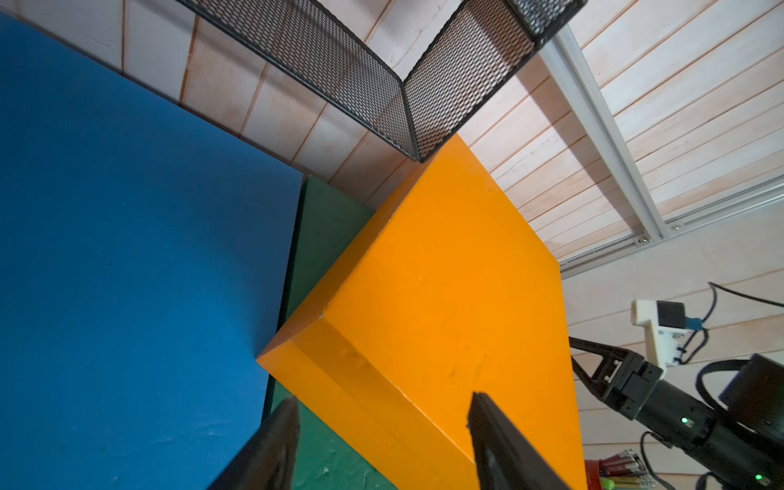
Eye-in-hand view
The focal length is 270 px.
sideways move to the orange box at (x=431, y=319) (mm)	right by 30
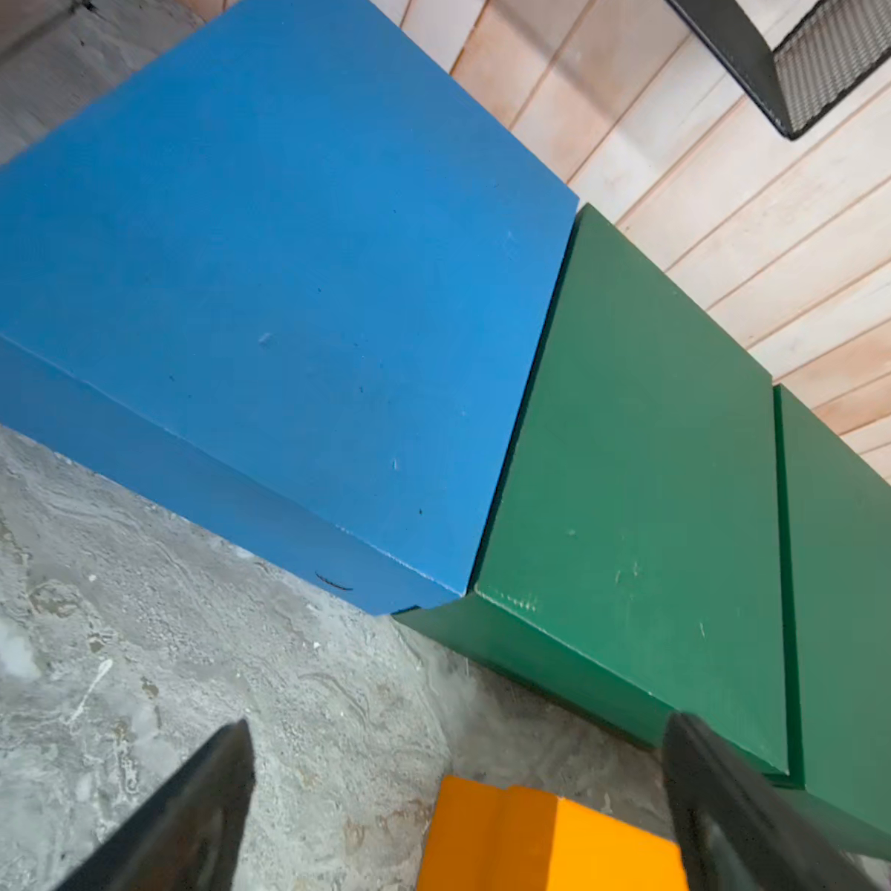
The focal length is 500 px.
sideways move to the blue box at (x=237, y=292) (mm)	left by 102
